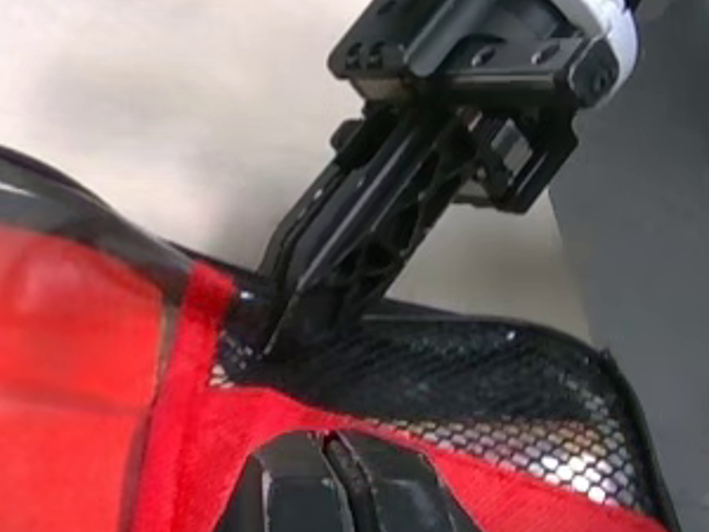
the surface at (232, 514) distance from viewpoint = 7.6 centimetres
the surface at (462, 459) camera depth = 22.3 centimetres
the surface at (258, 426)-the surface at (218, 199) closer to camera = The surface at (258, 426)
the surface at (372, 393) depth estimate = 24.1 centimetres
